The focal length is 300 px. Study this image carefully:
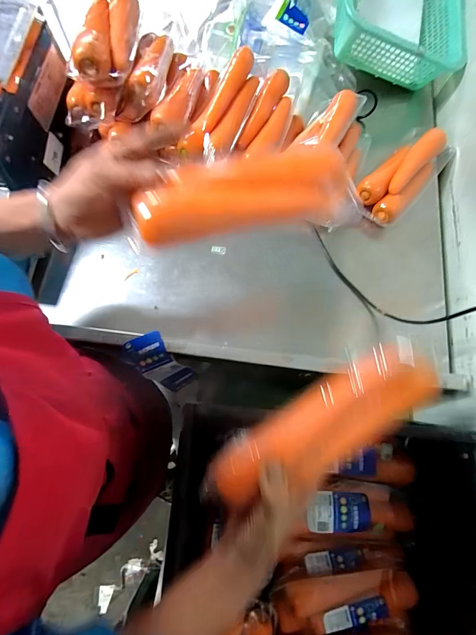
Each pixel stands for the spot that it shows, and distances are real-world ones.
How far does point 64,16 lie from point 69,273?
2.520ft

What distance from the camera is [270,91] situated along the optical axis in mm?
534

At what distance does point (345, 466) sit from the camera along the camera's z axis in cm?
48.6

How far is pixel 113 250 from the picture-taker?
0.536 meters

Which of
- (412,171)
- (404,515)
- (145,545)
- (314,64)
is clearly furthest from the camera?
(145,545)

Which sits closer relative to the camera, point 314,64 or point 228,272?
point 228,272

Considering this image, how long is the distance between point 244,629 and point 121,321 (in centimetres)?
49.8

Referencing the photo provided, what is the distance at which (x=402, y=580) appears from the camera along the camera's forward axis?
1.524 ft

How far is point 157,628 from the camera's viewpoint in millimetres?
249

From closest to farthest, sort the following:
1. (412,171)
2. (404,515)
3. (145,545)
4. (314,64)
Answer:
1. (404,515)
2. (412,171)
3. (314,64)
4. (145,545)

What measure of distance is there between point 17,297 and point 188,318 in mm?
285

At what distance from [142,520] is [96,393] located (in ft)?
3.443

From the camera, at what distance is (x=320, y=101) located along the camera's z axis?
58.5 centimetres

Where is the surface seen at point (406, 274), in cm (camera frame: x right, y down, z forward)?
(30.1, -7.6, 52.8)

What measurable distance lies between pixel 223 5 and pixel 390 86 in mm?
392

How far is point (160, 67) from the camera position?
486 millimetres

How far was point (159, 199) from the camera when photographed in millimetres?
262

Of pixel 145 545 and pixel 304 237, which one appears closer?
pixel 304 237

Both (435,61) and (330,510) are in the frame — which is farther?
(435,61)

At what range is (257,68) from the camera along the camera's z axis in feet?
1.732

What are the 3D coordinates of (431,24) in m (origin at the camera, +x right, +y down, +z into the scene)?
(0.429, -0.648, 0.654)

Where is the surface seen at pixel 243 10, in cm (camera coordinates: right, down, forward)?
(1.2, -65.1, 62.7)
